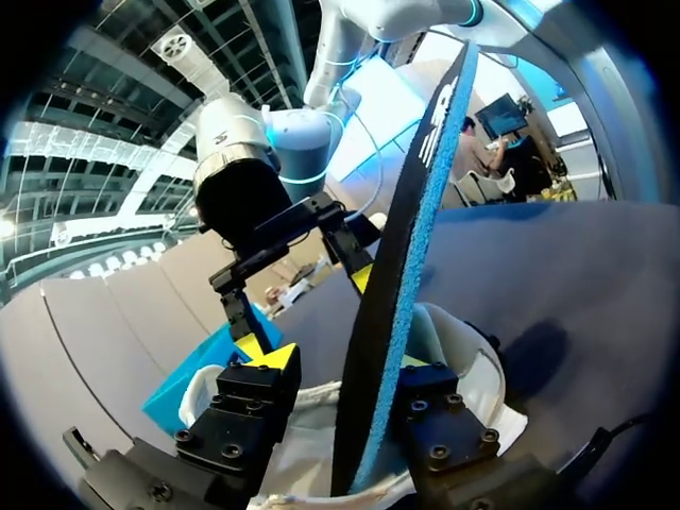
Query: Tell me which of point x=167, y=158 and point x=250, y=442 sits nearer to the lens.
Result: point x=250, y=442
Query: Pick the farther one: point x=461, y=218 or point x=196, y=97.
Result: point x=196, y=97
Query: I'd like to know which is nearer the camera: point x=423, y=394 or point x=398, y=149.
Result: point x=423, y=394
Query: How far off is point x=240, y=165 from whoever took this picture in cm? Number only.
Result: 13
Query: Estimate the true distance between point x=240, y=165 and point x=250, y=442. Give it in cm. Number only.
Result: 15
Query: How far do you reckon point x=423, y=394 is from point x=398, y=149 in cm? Number only.
Result: 214
Query: Estimate the distance that separates point x=167, y=158 and point x=196, y=97. Give it in cm. Number only.
Result: 161
